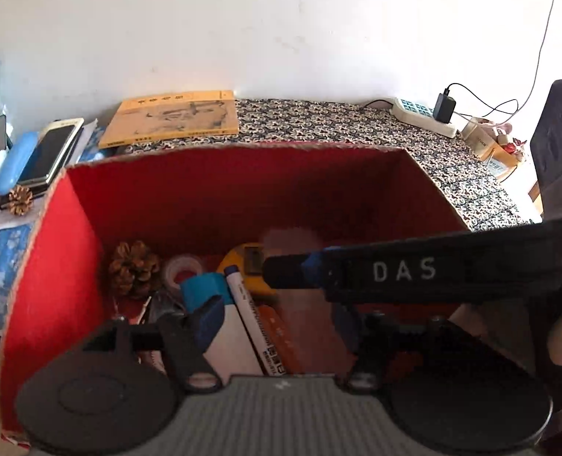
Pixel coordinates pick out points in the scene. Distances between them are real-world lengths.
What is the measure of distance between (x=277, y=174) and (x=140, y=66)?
0.471 meters

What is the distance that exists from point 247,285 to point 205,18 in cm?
50.5

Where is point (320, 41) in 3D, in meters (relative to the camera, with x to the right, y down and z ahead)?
(0.082, -0.399, 0.482)

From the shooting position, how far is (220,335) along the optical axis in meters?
0.193

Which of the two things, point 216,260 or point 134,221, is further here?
point 216,260

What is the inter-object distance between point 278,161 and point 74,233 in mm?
172

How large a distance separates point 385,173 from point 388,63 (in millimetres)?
487

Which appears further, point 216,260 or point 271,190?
point 216,260

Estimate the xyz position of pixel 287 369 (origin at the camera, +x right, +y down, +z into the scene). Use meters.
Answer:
(0.004, 0.111, 0.194)

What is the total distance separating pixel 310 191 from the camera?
0.769 ft

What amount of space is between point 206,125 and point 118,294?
324mm

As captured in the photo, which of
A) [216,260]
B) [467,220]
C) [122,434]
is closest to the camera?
[122,434]

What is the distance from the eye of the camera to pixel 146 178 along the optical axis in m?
0.187

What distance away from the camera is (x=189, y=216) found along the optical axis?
224 millimetres

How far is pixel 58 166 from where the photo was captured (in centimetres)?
34.7

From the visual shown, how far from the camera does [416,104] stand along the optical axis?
589mm

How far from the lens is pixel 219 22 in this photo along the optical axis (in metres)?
0.416

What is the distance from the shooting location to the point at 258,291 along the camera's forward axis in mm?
231

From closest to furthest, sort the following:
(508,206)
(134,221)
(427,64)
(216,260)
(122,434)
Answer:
(122,434) → (134,221) → (216,260) → (508,206) → (427,64)

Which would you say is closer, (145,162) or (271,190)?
(145,162)

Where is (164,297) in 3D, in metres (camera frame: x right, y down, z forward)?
(-0.103, 0.061, 0.220)

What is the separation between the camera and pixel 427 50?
505 mm

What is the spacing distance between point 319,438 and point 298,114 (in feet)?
1.788
